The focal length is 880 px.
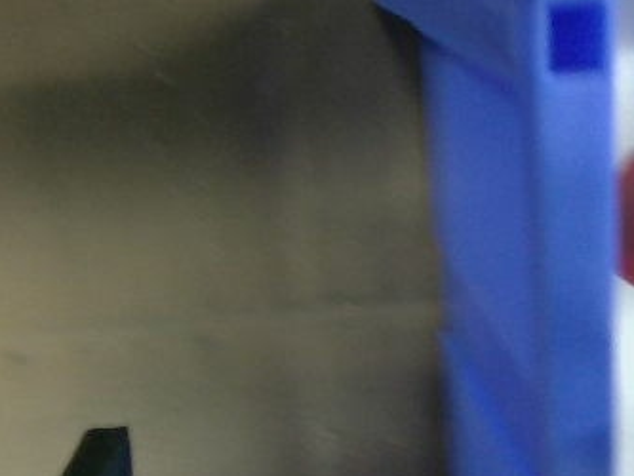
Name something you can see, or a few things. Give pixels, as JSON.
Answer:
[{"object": "box wall", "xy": [568, 187]}]

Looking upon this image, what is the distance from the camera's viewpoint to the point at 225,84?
0.947ft

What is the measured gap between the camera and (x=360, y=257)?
31.1 centimetres

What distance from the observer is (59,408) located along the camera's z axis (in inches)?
12.74

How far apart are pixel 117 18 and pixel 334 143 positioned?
0.082 meters

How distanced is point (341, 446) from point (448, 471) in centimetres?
4.1

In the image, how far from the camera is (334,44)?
28.6cm

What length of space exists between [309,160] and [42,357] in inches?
4.66

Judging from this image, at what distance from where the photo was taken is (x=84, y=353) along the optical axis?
0.317 m

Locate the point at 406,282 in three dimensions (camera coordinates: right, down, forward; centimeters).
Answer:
(3.2, 1.6, 31.4)

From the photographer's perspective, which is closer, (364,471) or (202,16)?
(202,16)

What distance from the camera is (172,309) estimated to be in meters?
0.314

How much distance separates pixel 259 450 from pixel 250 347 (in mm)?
41

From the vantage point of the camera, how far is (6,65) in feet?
0.929

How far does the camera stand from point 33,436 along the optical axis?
1.072 feet

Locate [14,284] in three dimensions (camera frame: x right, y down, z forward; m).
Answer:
(-0.105, 0.016, 0.308)
